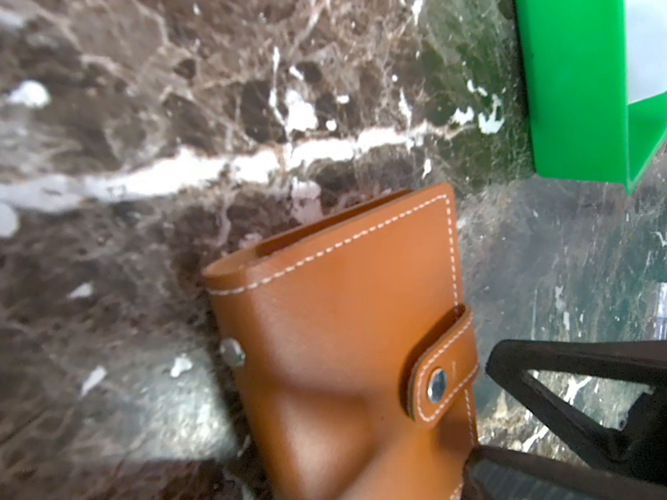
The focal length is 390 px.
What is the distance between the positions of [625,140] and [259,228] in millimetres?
151

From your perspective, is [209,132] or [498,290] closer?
[209,132]

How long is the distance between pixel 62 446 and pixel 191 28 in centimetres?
8.1

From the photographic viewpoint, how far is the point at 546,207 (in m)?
0.209

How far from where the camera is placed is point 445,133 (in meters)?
0.145

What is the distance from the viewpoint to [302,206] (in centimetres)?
10.5

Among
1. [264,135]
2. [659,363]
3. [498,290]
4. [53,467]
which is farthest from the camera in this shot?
[498,290]

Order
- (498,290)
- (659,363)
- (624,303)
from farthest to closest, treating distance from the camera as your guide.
(624,303)
(498,290)
(659,363)

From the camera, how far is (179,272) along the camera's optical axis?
0.085 meters

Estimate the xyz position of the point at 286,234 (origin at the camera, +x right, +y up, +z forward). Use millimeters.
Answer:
(-11, 3, 96)

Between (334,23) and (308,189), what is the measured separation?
4.2 centimetres

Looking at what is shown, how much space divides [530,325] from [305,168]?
162mm

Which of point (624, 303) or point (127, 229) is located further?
point (624, 303)

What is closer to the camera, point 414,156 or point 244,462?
point 244,462

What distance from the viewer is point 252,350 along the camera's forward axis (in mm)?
78

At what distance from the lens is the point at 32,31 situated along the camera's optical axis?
0.225 feet

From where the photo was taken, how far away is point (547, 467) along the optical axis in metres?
0.101

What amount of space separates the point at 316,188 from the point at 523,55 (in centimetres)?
13.3

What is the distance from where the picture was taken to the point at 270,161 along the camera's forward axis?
3.88 inches

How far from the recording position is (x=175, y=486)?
0.086m

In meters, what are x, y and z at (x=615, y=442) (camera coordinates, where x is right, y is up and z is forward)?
(0.115, -0.073, 0.152)

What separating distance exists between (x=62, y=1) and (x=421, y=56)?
10.0 centimetres

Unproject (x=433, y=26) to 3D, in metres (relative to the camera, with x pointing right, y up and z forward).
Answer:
(0.034, 0.070, 0.137)
